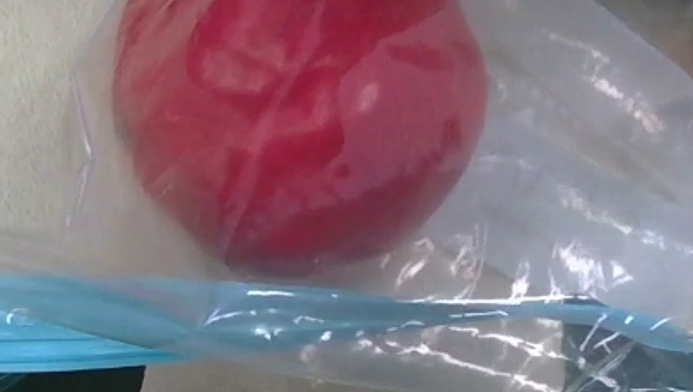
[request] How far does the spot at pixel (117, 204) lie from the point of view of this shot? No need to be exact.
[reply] 7 inches
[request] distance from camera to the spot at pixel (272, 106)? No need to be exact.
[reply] 5 inches
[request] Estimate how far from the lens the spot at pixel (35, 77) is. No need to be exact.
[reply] 7 inches
